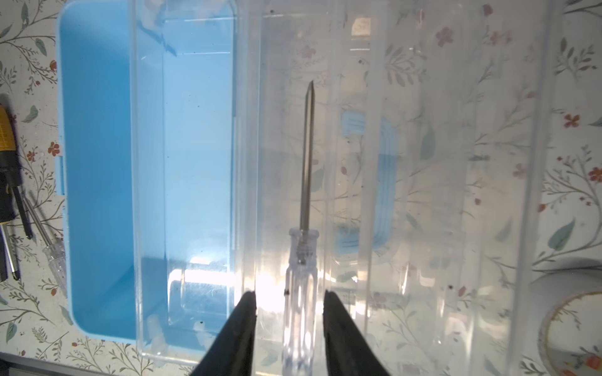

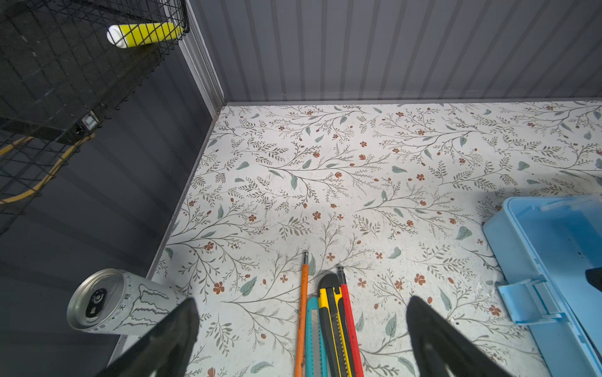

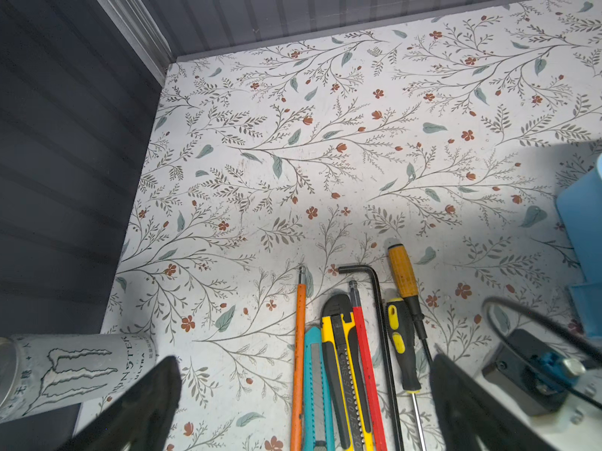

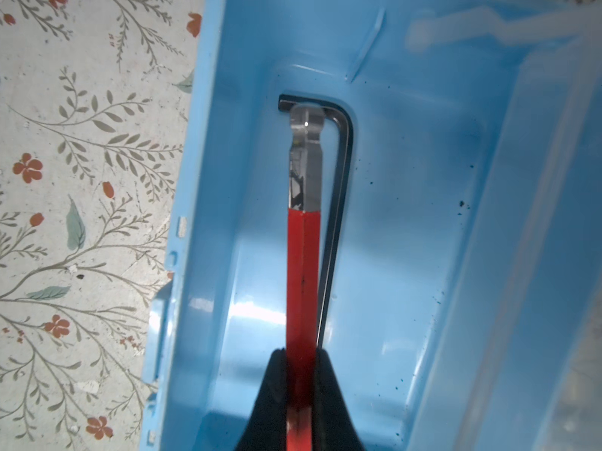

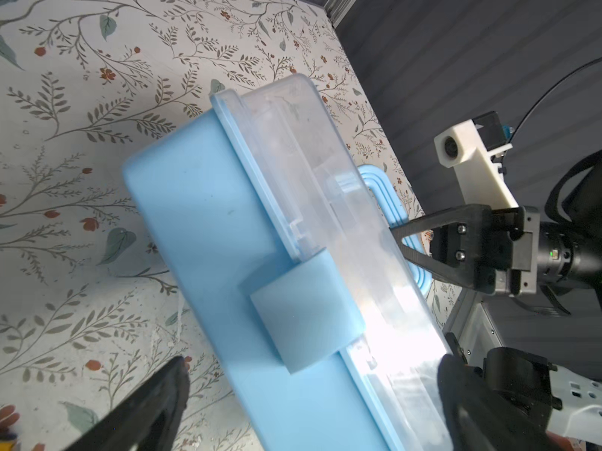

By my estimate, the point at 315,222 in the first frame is 9 inches from the camera.
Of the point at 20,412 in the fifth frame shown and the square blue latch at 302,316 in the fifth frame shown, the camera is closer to the square blue latch at 302,316 in the fifth frame shown.
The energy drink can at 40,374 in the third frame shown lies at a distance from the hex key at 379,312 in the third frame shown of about 12 inches.
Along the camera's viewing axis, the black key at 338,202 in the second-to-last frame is 6 inches out.
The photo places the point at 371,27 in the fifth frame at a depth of 24 inches.
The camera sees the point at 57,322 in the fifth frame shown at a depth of 8 inches.
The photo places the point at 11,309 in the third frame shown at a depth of 11 inches.
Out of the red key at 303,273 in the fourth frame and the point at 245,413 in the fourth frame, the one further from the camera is the point at 245,413 in the fourth frame.
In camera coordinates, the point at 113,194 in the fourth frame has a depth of 6 inches.
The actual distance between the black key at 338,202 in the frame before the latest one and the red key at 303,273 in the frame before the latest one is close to 3 inches.
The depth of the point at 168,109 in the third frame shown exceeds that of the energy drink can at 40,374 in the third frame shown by 11 inches.
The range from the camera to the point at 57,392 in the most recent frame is 7 inches.
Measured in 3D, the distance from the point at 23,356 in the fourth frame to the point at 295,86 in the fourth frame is 10 inches.
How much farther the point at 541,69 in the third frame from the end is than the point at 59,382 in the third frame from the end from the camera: 6 inches.
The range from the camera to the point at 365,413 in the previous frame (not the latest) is 7 inches.
